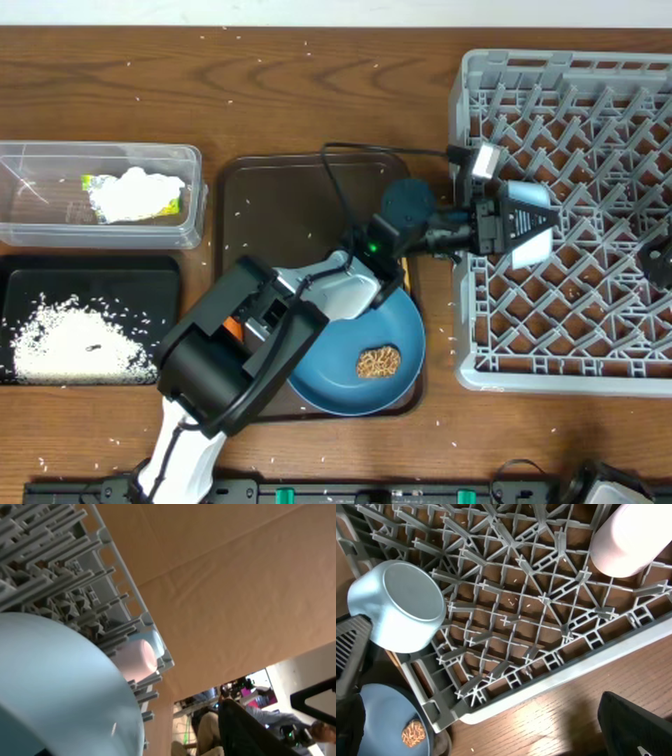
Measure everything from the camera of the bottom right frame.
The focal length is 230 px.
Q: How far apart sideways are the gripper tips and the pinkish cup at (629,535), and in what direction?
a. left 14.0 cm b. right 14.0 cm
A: b. right 14.0 cm
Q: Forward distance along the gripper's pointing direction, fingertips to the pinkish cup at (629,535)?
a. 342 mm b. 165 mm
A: b. 165 mm
